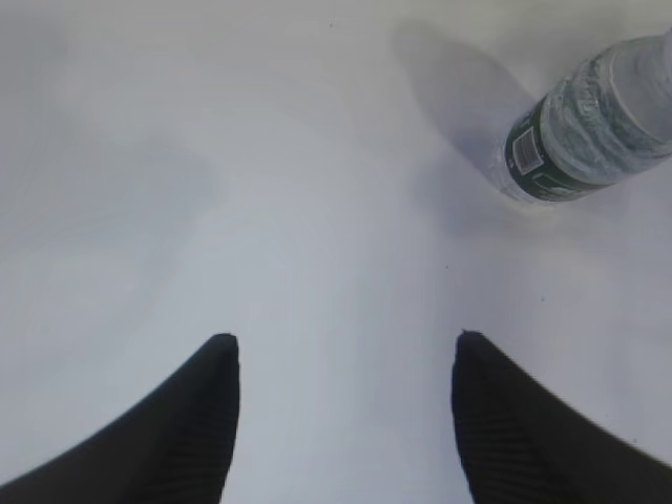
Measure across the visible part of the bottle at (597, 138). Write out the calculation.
True span ≈ 5.6 cm
Opposite edges: (571, 75), (616, 182)
Apparent span = √((616 - 571)² + (182 - 75)²) = 116 px
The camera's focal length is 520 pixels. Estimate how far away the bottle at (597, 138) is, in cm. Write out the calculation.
Depth = focal length · true span / apparent span = 520 · 5.6 / 116 = 25.1 cm
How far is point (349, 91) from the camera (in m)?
0.345
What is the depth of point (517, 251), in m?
0.336
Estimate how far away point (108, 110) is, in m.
0.340
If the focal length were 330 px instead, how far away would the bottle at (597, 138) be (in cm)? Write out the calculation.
Depth = focal length · true span / apparent span = 330 · 5.6 / 116 = 15.9 cm
